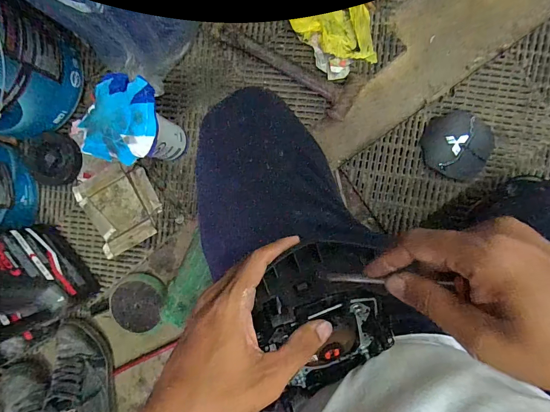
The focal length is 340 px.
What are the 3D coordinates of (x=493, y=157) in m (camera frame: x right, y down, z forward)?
(0.440, -0.098, 0.676)

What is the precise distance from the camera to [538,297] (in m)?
0.171

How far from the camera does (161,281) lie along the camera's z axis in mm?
782

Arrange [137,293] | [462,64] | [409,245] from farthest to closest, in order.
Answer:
[137,293], [462,64], [409,245]

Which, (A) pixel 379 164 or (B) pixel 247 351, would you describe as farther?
(A) pixel 379 164

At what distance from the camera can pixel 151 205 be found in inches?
30.08

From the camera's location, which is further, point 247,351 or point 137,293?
point 137,293

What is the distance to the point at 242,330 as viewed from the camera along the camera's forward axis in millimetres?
255

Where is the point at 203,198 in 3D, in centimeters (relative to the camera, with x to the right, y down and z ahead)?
(-9.5, -1.0, 44.7)

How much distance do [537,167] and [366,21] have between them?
17.51 inches

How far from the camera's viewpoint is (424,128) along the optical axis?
0.694 meters

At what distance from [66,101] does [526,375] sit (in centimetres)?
87.5

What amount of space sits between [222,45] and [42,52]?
345 millimetres

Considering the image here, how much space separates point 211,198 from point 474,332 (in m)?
0.332

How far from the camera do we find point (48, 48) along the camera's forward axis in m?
0.657

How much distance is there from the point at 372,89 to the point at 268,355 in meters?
0.622

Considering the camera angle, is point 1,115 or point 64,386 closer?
point 1,115

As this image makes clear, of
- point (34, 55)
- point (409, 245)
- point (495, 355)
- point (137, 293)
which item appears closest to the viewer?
point (495, 355)

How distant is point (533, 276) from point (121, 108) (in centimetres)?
55.5

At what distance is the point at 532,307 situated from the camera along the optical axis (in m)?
0.171

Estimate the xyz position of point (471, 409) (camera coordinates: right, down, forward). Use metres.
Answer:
(0.159, 0.165, 0.271)

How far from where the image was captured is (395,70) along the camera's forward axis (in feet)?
2.321

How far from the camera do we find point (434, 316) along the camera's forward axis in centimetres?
20.7
